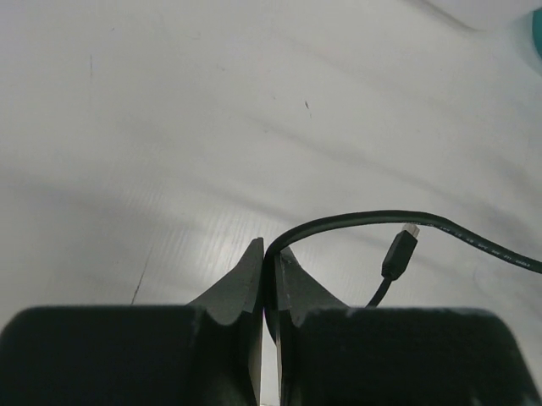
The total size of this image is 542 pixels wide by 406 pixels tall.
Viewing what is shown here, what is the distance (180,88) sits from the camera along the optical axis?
281 millimetres

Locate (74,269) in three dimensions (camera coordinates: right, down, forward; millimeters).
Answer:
(-141, 44, 253)

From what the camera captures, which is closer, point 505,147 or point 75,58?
point 75,58

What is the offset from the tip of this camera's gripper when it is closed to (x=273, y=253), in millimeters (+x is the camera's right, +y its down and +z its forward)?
(6, -1, -26)

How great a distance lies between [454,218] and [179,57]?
332 millimetres

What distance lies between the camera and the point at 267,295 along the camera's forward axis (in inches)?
4.67

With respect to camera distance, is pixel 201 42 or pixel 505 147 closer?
pixel 201 42

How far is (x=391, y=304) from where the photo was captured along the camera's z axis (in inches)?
13.25

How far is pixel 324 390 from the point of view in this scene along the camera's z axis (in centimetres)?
3.0

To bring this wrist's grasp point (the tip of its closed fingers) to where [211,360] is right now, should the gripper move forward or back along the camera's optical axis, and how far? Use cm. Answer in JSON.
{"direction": "back", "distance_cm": 10.5}

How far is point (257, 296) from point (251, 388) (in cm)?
2.3

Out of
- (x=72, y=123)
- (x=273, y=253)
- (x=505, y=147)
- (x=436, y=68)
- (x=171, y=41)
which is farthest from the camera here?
(x=505, y=147)

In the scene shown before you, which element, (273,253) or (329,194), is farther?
(329,194)

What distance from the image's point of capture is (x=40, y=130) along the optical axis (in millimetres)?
250

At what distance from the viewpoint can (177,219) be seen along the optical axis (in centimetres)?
27.5

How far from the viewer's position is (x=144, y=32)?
10.82 inches

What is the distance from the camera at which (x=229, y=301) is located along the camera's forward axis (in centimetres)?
7.9

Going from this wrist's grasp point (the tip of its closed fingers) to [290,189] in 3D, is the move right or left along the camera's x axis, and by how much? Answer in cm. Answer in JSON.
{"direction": "right", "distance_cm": 2.9}

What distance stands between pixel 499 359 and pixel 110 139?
28.2cm

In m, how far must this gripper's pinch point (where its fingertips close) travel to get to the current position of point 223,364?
0.10

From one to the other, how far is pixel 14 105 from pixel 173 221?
142 mm

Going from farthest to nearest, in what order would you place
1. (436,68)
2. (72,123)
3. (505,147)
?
(505,147) > (436,68) > (72,123)

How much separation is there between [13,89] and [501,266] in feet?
1.70

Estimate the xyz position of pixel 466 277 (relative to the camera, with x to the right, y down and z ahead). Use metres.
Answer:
(0.236, 0.075, 0.368)

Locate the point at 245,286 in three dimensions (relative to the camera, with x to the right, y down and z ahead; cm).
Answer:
(-0.4, 2.1, 9.0)

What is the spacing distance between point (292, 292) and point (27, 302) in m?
0.24

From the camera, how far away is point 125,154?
0.27 metres
